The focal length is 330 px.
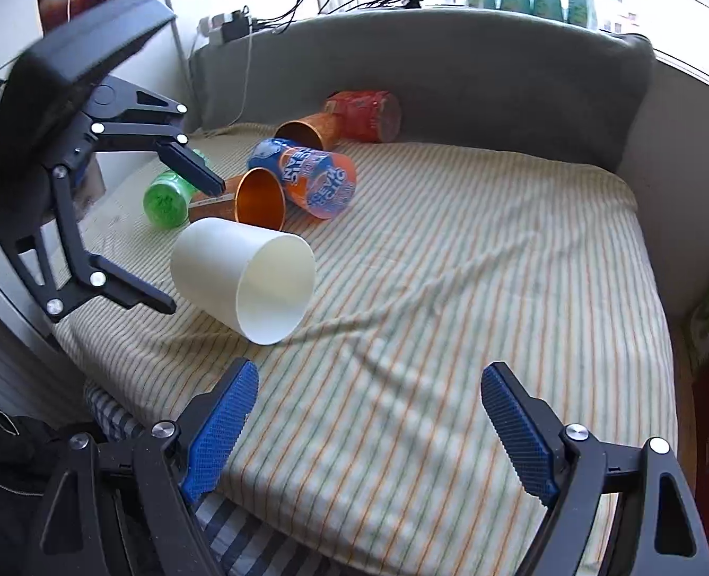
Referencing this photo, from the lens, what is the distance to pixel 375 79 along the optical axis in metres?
0.41

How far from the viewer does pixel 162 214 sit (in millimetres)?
342

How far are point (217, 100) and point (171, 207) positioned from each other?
0.39m

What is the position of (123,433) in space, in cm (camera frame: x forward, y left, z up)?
(21.8, 20.9, -13.2)

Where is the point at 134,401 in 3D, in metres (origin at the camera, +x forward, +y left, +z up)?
(0.205, 0.175, -0.091)

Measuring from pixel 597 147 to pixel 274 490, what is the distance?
0.51 m

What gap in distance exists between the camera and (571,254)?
23.4 cm

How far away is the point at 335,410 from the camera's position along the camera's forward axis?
0.18m

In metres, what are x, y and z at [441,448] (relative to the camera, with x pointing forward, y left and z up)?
(0.157, -0.046, -0.087)

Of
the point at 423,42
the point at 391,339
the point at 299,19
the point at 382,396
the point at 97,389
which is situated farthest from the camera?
the point at 299,19

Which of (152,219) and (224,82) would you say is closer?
(152,219)

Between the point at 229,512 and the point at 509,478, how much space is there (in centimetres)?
18.8

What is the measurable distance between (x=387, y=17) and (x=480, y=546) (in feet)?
1.81

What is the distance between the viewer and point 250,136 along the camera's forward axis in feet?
1.75

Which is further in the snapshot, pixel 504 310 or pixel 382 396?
pixel 504 310

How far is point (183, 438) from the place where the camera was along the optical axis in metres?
0.07

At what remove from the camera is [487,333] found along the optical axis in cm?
20.4

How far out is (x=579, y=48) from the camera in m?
0.24

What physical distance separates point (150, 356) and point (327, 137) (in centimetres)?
31.5

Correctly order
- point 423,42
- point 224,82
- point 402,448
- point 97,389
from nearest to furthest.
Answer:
point 402,448 → point 97,389 → point 423,42 → point 224,82

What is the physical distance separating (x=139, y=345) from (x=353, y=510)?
0.22 meters

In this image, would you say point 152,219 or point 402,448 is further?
point 152,219

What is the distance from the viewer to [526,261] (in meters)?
0.24
